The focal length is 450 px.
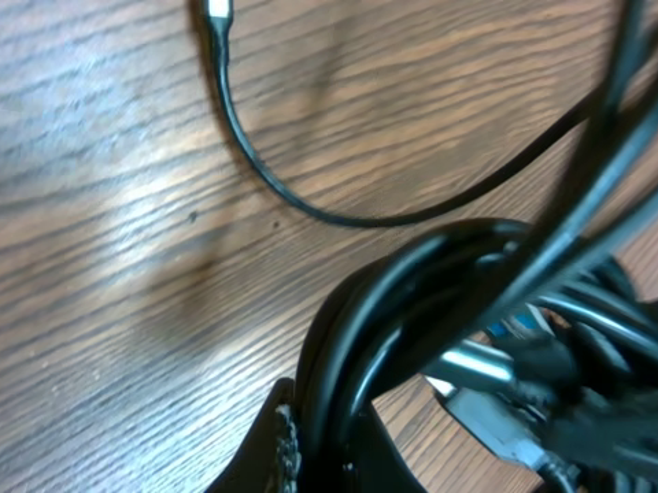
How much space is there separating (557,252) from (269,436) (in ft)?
0.19

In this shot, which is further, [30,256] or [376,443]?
[30,256]

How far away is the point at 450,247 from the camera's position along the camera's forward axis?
9.4cm

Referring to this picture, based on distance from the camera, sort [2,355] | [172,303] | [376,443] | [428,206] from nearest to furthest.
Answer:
[376,443] → [2,355] → [172,303] → [428,206]

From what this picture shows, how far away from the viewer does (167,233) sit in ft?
0.54

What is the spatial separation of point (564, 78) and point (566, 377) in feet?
0.82

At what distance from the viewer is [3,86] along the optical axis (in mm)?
134

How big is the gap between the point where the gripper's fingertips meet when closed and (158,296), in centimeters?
9.4

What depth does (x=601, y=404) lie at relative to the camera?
93 millimetres

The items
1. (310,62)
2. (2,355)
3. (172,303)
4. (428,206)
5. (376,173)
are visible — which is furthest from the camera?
(428,206)

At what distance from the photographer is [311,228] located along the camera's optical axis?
197 mm

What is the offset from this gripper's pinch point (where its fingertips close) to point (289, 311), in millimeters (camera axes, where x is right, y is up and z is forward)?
(-16, 6, 99)

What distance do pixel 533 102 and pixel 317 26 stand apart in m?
0.16

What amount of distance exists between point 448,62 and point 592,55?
144 millimetres

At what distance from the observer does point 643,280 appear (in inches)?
14.70

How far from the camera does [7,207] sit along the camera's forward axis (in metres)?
0.14

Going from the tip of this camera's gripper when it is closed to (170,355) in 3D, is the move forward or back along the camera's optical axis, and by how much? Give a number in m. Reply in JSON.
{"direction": "forward", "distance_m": 0.073}

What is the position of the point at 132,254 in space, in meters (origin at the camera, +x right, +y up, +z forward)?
(-0.070, -0.003, 0.158)

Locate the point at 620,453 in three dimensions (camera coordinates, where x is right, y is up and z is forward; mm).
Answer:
(62, -44, 94)

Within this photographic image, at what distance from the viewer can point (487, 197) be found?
0.843 feet

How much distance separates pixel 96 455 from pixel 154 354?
40 millimetres

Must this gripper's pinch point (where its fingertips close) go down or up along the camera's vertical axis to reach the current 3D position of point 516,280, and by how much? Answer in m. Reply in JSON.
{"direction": "up", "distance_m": 0.028}

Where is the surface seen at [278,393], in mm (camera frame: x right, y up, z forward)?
(-10, -28, 85)

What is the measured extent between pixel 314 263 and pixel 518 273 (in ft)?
0.41

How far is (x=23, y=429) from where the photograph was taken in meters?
0.14

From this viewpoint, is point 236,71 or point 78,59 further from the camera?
point 236,71

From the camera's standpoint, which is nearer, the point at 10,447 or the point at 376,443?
the point at 376,443
